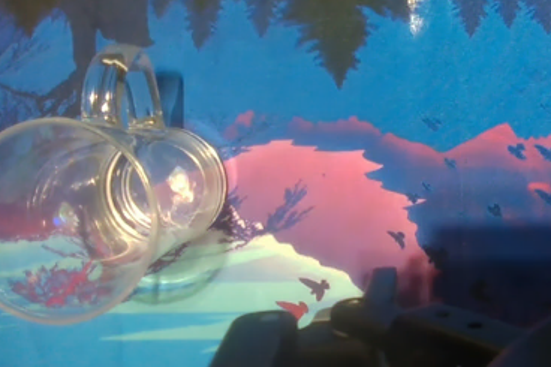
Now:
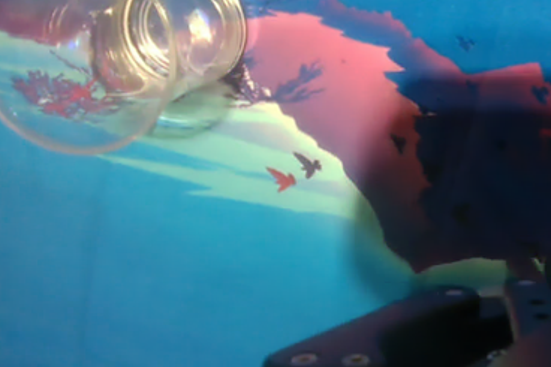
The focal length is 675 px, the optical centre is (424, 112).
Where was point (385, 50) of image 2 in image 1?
[360, 152]
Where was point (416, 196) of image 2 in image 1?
[430, 288]
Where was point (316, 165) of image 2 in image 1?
[324, 285]
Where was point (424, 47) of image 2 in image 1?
[395, 139]
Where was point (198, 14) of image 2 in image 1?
[178, 172]
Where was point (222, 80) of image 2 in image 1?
[213, 226]
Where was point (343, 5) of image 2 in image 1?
[310, 122]
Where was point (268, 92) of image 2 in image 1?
[260, 225]
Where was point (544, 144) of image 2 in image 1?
[536, 199]
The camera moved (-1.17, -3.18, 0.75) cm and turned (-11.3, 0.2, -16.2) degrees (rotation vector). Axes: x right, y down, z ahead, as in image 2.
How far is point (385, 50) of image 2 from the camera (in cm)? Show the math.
Match in image 1: (360, 152)
Lens distortion: small
With the camera's turn undone = (360, 152) rotated by (11.3, -0.2, 16.2) degrees = (367, 0)
Shift in y = 0 - 50 = -50 px
Pixels from centre = 0 - 112 = -112 px
Depth = (focal length · move down - pixels from centre · move ahead) / shift = (675 · (-3.18) - (-112) · 0.75) / (-50) = (-2146.5 - (-84)) / (-50) = -2062.5 / (-50) = 41.2 cm
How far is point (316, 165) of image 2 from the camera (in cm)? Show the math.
Match in image 1: (324, 285)
Lens distortion: small
With the camera's turn undone = (324, 285) rotated by (11.3, -0.2, 16.2) degrees = (299, 116)
Shift in y = 116 - 165 = -49 px
Pixels from centre = 116 - 112 = 4 px
Depth = (focal length · move down - pixels from centre · move ahead) / shift = (675 · (-3.18) - 4 · 0.75) / (-49) = (-2146.5 - 3) / (-49) = -2149.5 / (-49) = 43.9 cm
